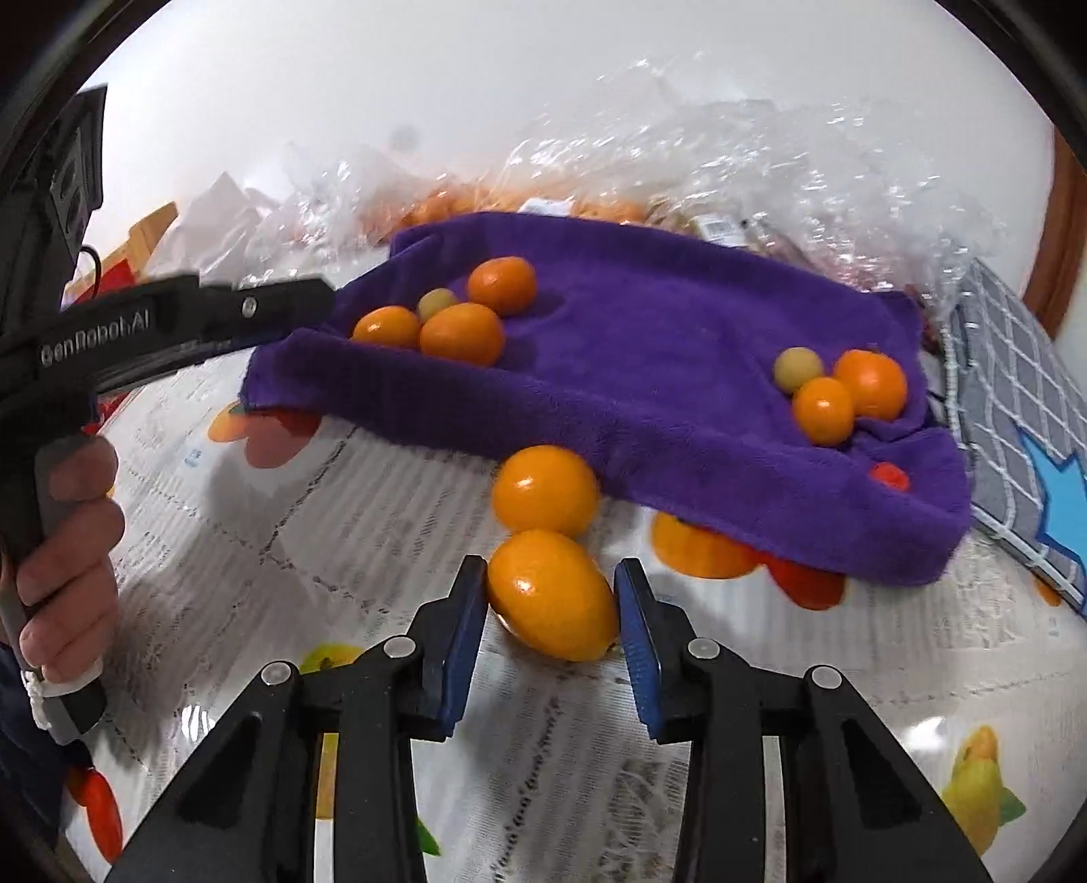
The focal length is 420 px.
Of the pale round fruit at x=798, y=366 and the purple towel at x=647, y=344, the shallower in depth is the pale round fruit.
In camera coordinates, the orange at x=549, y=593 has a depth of 10.3 centimeters.
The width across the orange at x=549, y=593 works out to 2.9 centimeters.
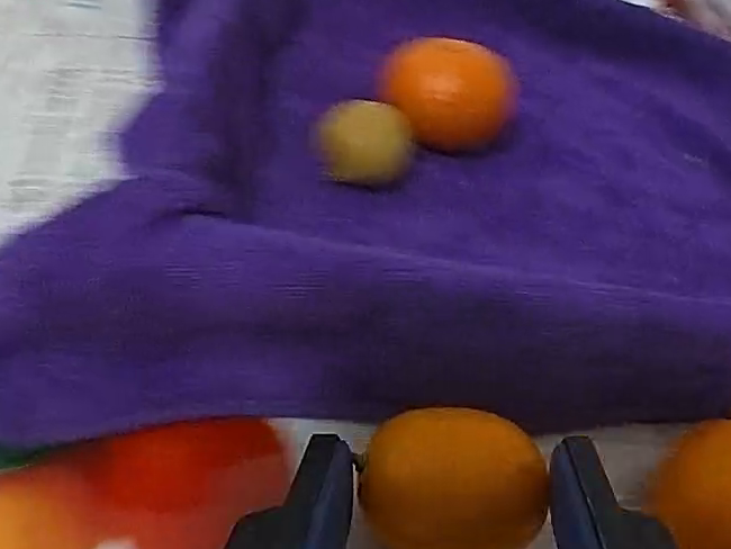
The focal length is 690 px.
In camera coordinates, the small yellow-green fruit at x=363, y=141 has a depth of 19.2 centimeters.
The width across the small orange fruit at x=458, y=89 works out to 4.5 centimeters.
